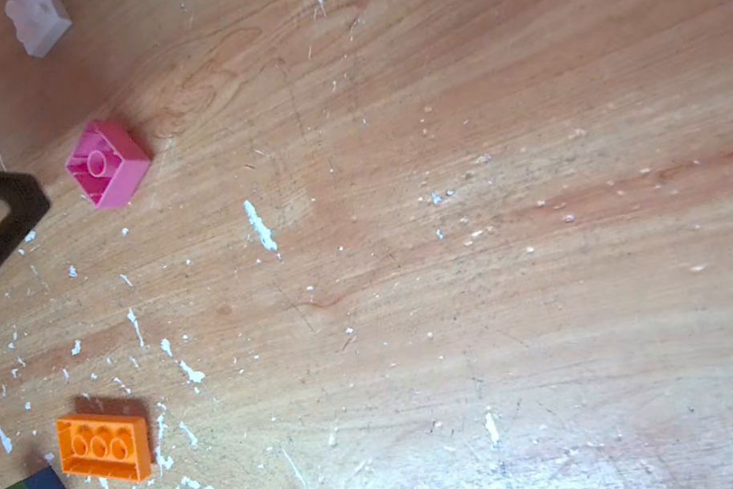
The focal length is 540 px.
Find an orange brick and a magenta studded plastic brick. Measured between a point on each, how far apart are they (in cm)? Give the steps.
Orange brick: at (105, 443), depth: about 31.8 cm
Magenta studded plastic brick: at (110, 164), depth: about 28.6 cm
Difference in the image plane: about 15.0 cm
Depth difference = 31.8 - 28.6 = 3.2 cm
Total distance = sqrt(difference in the image plane^2 + depth difference^2) = sqrt(15.0^2 + 3.2^2) = 15.3 cm
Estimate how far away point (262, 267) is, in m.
0.276
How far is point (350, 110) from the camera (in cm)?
24.9
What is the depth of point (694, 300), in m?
0.199
